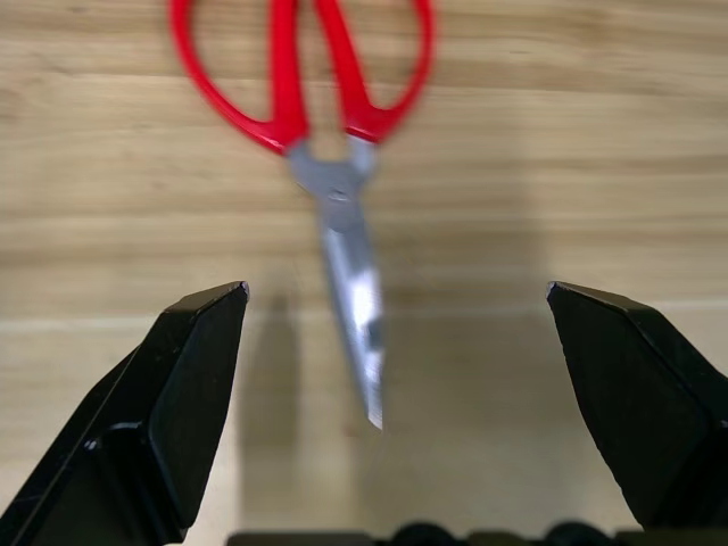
Give the depth of the red-handled scissors located at x=337, y=180 relative to the camera. Report lengths in centimetres.
14.3

What's the depth of point x=133, y=358 in this frame? Report lengths in centimetres.
6.9

Tell me the distance from the camera to point x=469, y=324. Report lengths in centimetres.
13.6

Point x=485, y=47 or point x=143, y=123: which one is farther away from the camera?
point x=485, y=47

Point x=208, y=156 is how far from the red-handled scissors located at x=337, y=180? Report lengths in centimetres.
4.3

how far is point x=485, y=47 from point x=106, y=265 in real life
Report lengths in centimetres.
15.6

So how far away from us is point x=389, y=217 in this picture? Report lengths in centimetres.
14.7

Point x=469, y=324 is how far from point x=389, y=217? Report lengths in centimetres.
4.3

